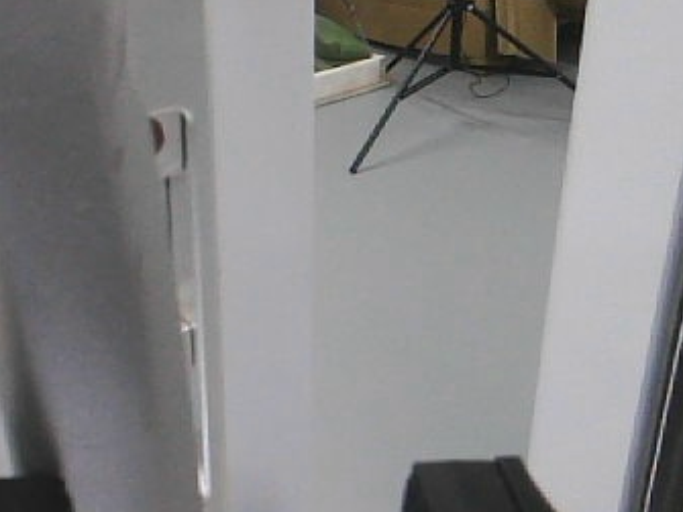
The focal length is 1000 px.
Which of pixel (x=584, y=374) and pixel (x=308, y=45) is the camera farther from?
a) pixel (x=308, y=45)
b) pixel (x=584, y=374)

b

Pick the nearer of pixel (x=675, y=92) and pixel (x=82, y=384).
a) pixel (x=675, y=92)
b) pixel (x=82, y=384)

b

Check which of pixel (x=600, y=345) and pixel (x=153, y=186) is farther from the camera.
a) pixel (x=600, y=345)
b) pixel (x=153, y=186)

a

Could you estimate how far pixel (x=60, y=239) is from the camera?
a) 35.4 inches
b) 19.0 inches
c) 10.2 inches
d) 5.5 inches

d

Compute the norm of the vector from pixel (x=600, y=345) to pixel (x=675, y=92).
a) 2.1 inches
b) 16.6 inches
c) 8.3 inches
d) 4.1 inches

d

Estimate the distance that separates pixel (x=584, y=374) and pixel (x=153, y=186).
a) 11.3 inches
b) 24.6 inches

a

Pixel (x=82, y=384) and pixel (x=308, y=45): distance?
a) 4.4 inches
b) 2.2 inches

a

